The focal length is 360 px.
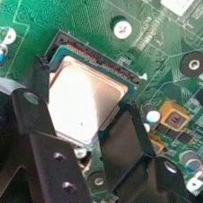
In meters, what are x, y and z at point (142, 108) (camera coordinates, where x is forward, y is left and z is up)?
(0.169, -0.019, -0.003)

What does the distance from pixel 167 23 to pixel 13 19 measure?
0.064 metres

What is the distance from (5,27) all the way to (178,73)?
0.078 metres

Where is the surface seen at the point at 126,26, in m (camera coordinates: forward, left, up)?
(0.148, -0.010, 0.030)

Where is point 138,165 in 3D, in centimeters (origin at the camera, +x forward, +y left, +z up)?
(12.9, -1.3, -2.3)

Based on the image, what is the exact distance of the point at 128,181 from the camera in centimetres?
12.8

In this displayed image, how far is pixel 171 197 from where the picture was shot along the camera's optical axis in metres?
0.102

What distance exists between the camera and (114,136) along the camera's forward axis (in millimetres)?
150

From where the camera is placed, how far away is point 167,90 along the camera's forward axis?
168mm

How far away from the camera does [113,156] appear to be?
14.3 cm

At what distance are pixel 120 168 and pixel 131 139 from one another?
0.012m

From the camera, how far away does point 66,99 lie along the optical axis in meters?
0.147

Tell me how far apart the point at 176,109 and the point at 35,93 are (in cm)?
7.4

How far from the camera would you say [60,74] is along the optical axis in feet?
0.462

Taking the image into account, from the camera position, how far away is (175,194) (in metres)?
0.104

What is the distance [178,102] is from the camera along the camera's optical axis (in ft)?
0.564
